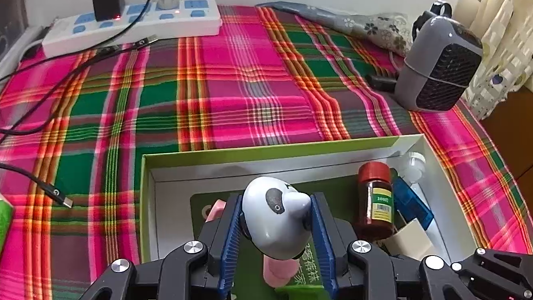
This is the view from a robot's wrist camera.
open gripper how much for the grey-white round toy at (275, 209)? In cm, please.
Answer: 2.7 cm
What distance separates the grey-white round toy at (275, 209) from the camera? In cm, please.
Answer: 10.7 cm
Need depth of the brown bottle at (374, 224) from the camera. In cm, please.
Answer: 15.0 cm
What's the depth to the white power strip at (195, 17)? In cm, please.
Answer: 27.6 cm
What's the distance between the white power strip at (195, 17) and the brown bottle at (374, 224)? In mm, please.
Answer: 296 mm
